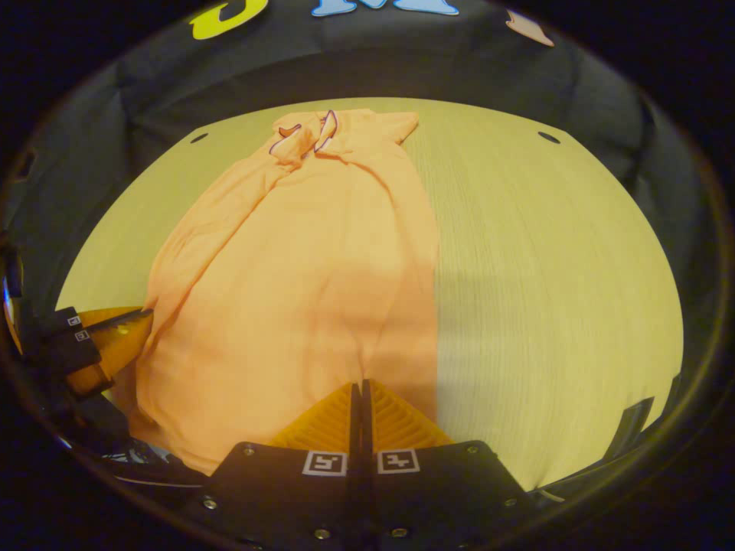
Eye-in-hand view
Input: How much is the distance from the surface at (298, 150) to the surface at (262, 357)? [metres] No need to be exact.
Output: 0.26 metres
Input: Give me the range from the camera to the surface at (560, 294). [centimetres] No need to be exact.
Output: 16 centimetres
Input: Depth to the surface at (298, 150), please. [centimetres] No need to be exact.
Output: 25 centimetres
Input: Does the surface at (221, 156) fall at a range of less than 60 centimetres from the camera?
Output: yep
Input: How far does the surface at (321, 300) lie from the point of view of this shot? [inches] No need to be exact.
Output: 7 inches
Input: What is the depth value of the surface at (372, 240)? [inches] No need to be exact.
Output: 8 inches
